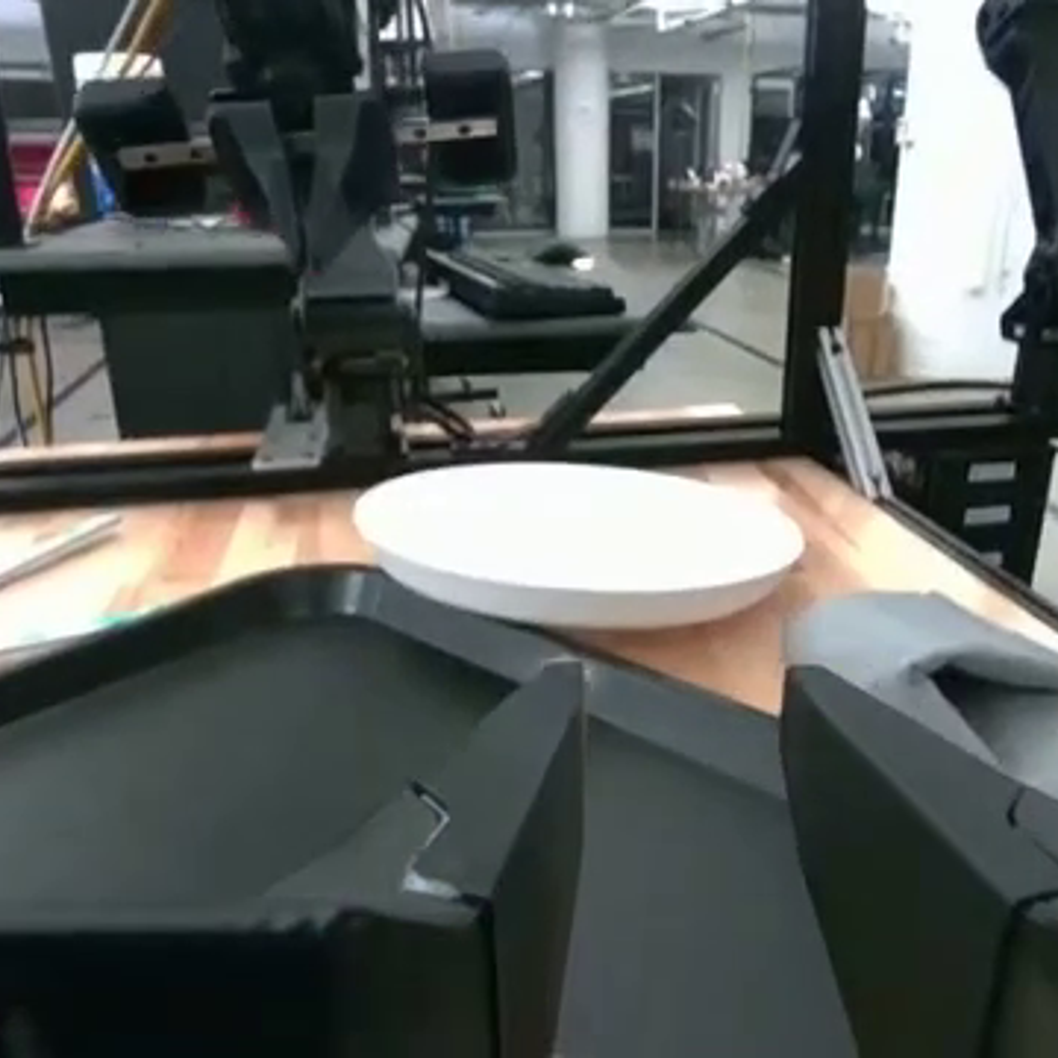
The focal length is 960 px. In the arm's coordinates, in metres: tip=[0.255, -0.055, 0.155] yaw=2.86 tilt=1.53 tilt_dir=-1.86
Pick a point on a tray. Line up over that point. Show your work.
Tray: at (151, 768)
Where the gripper would land: below the picture
Error right in the picture ≈ -0.203 m
Error up in the picture ≈ 0.245 m
Picture right, in the arm's axes = (cos(yaw), sin(yaw)) = (cos(2.86), sin(2.86)) = (-0.961, 0.278)
Picture up, in the arm's axes = (-sin(yaw), cos(yaw)) = (-0.278, -0.961)
Move = error right · picture right + error up · picture up = -0.203 · (-0.961, 0.278) + 0.245 · (-0.278, -0.961) = (0.127, -0.292) m
Target = tip + move = (0.255, -0.055) + (0.127, -0.292) = (0.382, -0.347) m
Length of the move = √(0.127² + (-0.292)²) = 0.318 m
Lined up before moving (within 0.02 m)? 0.318 ≥ 0.02, so no
